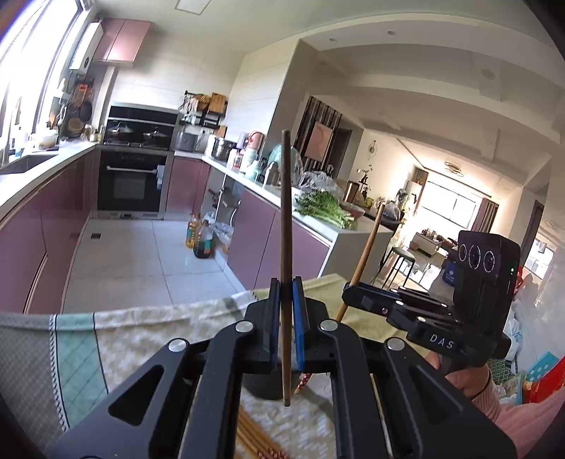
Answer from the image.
Question: which of the point at [166, 100] and the patterned tablecloth seen at [148, 339] does the camera see from farther away
Answer: The point at [166, 100]

Question: which of the point at [351, 174] and the point at [202, 338] does the camera see from farther away
Answer: The point at [351, 174]

Question: which of the point at [103, 197] and the point at [385, 356] does the camera see from farther away
Answer: The point at [103, 197]

Question: which of the point at [391, 139] and the point at [179, 78] does the camera see from farther away
Answer: The point at [391, 139]

